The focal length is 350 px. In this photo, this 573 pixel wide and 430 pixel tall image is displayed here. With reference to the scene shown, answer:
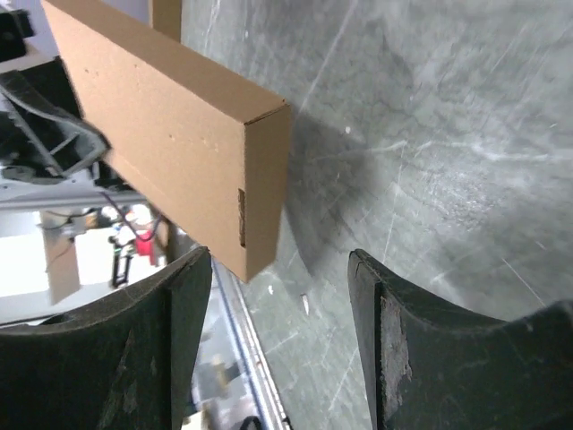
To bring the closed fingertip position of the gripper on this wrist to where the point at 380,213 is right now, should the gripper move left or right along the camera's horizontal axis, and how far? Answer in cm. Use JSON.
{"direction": "right", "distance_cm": 4.7}

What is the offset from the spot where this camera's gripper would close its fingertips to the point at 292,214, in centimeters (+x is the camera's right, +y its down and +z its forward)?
(0.2, -1.5, 12.1)

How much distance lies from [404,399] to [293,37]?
0.241m

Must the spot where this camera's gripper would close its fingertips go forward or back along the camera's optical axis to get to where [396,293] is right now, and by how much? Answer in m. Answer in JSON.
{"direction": "back", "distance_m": 0.057}

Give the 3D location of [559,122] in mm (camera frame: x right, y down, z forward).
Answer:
(77, -26, 101)

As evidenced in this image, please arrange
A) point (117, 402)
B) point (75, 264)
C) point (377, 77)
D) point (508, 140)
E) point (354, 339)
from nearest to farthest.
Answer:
point (117, 402) < point (508, 140) < point (377, 77) < point (354, 339) < point (75, 264)

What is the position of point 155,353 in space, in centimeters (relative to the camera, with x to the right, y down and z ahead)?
(-3.5, 3.6, 9.0)

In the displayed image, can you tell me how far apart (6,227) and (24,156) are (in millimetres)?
3069

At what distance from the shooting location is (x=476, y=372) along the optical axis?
5.1cm

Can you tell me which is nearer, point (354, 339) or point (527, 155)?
point (527, 155)

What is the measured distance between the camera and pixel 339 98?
0.202 m

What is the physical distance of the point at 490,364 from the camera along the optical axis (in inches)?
1.87

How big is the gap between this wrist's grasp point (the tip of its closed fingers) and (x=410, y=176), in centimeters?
6.5

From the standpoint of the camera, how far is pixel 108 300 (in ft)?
0.311

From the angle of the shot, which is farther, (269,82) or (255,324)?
(255,324)

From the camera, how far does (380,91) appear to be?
17.0 centimetres

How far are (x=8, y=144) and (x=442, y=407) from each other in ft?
1.521

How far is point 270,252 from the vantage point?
24.7 centimetres

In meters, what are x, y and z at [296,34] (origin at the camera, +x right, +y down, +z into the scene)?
(0.002, -0.124, 0.244)

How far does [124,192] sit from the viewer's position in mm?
633

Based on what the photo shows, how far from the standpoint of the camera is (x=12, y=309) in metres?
2.725

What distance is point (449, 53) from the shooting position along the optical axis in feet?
0.436

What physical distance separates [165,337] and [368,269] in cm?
6.5

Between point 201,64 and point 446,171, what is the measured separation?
5.52 inches

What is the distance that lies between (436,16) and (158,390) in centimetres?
16.1

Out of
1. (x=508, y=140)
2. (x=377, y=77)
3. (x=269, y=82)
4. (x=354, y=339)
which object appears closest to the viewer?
(x=508, y=140)

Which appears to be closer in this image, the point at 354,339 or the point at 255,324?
the point at 354,339
